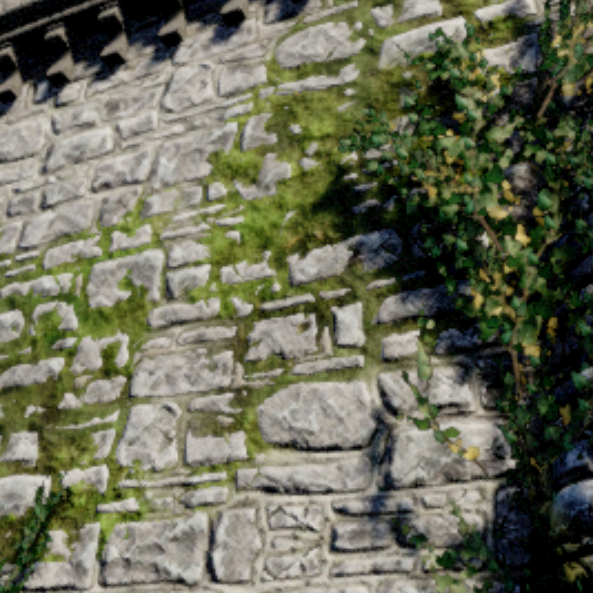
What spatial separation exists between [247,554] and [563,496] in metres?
2.98

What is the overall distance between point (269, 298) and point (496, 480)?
3192 millimetres

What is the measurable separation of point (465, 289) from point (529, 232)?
80cm

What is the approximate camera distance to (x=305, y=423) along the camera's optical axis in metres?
6.91

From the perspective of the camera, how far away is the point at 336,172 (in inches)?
326

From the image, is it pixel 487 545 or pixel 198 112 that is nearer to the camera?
pixel 487 545

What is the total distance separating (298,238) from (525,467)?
3.64m

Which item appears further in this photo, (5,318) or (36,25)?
(36,25)

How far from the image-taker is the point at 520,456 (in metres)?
5.66

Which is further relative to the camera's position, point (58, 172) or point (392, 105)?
point (58, 172)

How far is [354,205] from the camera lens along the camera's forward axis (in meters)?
7.94

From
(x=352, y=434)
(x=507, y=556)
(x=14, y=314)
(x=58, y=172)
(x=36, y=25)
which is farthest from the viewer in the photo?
(x=36, y=25)

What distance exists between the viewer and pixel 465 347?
6572 millimetres

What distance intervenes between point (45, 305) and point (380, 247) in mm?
4483

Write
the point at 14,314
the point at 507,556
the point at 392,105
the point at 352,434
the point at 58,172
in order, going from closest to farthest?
the point at 507,556 < the point at 352,434 < the point at 392,105 < the point at 14,314 < the point at 58,172

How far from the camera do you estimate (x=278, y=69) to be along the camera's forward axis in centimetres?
952

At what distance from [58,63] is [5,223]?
2.76 metres

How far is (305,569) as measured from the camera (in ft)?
20.3

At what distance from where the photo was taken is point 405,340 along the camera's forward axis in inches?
271

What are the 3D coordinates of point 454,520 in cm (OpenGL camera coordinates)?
(136, -194, -584)

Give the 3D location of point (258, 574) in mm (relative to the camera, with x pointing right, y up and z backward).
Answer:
(-337, -2580, -6361)

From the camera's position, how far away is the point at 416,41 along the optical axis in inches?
343

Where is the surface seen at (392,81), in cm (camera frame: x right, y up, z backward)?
(115, 247, -858)
